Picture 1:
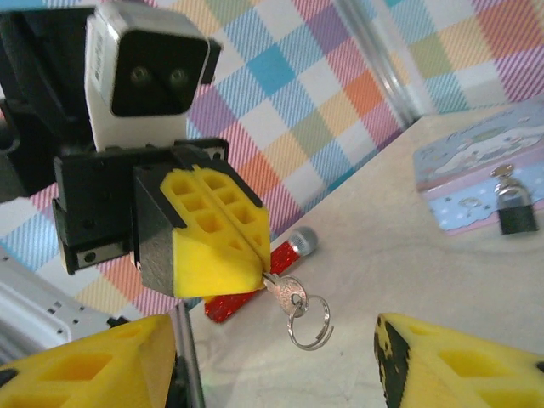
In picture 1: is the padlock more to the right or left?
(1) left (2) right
(2)
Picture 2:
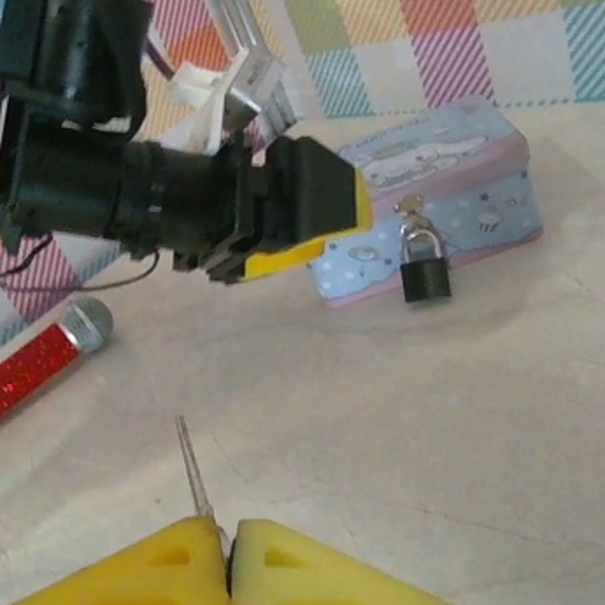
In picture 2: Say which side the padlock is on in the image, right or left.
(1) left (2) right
(2)
